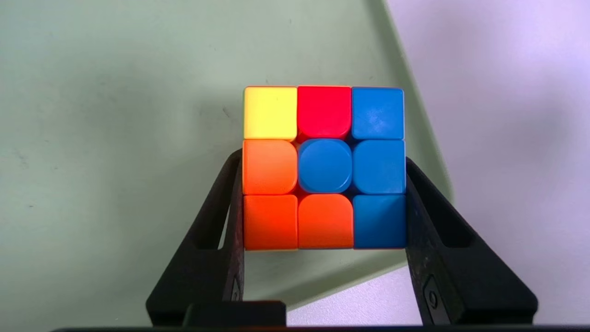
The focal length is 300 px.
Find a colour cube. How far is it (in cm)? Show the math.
Position in the image: (324, 149)
Opposite edges: (323, 86), (324, 248)
Size in pixels = √((324 − 323)² + (248 − 86)²) = 162 px
Real size ≈ 5.8 cm
Depth = focal length × real size / size in pixels = 300 × 5.8 / 162 = 10.7 cm
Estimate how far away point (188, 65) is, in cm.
17.1
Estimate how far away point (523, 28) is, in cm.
19.8
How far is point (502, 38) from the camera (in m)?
0.196
